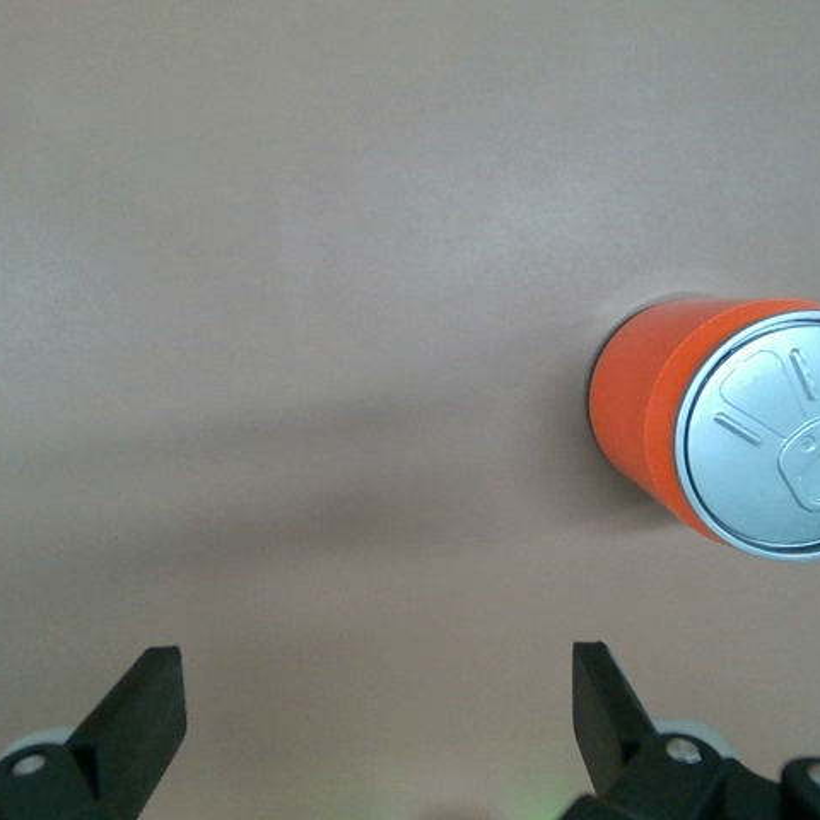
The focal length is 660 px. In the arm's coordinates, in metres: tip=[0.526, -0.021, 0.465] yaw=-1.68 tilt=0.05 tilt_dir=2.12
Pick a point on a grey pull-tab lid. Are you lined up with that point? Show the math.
Grey pull-tab lid: pixel (803, 422)
Spot straight below the gripper: (427, 402)
Gap right in the image ≈ 0.248 m
Gap up in the image ≈ 0.010 m, ignoring height (the point only appears below the landing spot because of the viewpoint)
Image right, in the arm's axes = (cos(yaw), sin(yaw)) = (cos(-1.68), sin(-1.68)) = (-0.109, -0.994)
Image up, in the arm's axes = (-sin(yaw), cos(yaw)) = (0.994, -0.109)
Move = gap right · image right + gap up · image up = 0.248 · (-0.109, -0.994) + 0.010 · (0.994, -0.109) = (-0.017, -0.248) m
Goal = tip + move = (0.526, -0.021) + (-0.017, -0.248) = (0.509, -0.269) m
Length of the move = √((-0.017)² + (-0.248)²) = 0.249 m
Lined up (within 0.02 m)? 0.249 ≥ 0.02, so no
